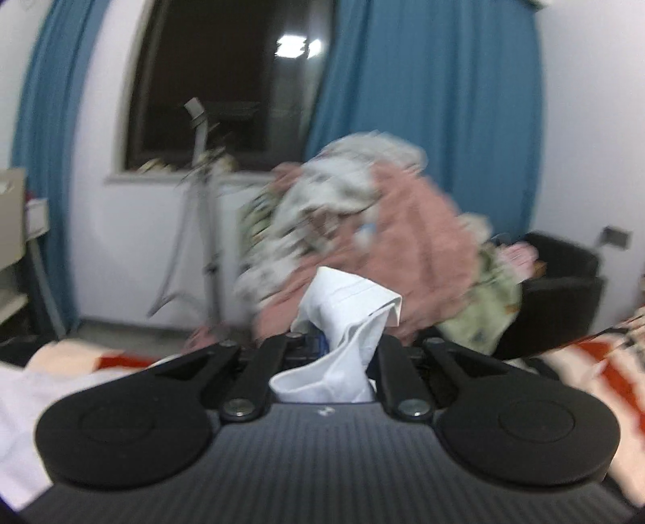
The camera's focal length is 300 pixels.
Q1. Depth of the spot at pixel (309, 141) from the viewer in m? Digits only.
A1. 1.265

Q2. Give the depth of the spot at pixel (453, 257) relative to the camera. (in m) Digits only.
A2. 0.923

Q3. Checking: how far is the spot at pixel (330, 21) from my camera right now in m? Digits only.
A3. 1.290

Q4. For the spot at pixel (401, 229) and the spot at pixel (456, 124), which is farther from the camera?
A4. spot at pixel (456, 124)

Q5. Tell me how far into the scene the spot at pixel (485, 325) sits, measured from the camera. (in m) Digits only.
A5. 0.928

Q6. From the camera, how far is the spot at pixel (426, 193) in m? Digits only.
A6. 0.943

